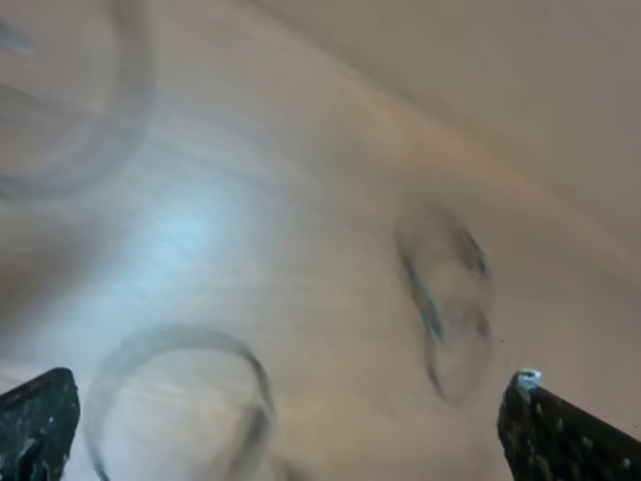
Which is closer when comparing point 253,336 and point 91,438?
point 91,438

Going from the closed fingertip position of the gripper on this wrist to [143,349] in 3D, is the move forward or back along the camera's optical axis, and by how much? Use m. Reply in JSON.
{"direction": "forward", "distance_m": 0.277}

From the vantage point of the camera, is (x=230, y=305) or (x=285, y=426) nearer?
(x=230, y=305)

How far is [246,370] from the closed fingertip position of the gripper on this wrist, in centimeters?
35.0

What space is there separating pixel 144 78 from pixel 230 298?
0.21 metres

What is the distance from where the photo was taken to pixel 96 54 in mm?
351

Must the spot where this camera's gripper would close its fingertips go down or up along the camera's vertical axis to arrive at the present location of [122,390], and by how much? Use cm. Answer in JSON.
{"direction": "down", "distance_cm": 9.6}

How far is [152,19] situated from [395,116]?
0.29 m

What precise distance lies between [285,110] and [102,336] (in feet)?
0.91

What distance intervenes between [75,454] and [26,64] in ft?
1.04

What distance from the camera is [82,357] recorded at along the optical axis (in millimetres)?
345

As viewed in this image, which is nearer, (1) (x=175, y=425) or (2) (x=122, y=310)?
(2) (x=122, y=310)

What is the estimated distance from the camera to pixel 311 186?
1.526 ft

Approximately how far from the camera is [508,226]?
644 millimetres

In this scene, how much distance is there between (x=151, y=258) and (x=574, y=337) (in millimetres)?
696

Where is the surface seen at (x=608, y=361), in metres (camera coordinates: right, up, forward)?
(0.514, -0.217, 0.804)

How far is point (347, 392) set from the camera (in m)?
0.49

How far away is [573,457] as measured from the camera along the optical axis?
2.92 inches

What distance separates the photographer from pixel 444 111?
57.0 centimetres

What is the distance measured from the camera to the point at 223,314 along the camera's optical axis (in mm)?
412

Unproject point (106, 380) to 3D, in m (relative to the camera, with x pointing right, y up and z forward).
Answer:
(-0.182, -0.119, 0.356)

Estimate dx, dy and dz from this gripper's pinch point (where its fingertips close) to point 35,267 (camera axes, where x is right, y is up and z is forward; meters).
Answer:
(-0.218, 0.012, 0.232)

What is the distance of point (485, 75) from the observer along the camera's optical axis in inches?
19.51

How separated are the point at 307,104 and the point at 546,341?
20.99 inches

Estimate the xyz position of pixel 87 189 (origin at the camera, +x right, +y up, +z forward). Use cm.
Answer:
(-19.4, 4.3, 34.8)

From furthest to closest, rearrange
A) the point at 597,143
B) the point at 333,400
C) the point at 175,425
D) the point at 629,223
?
the point at 629,223 → the point at 597,143 → the point at 333,400 → the point at 175,425

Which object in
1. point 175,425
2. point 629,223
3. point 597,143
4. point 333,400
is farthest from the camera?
point 629,223
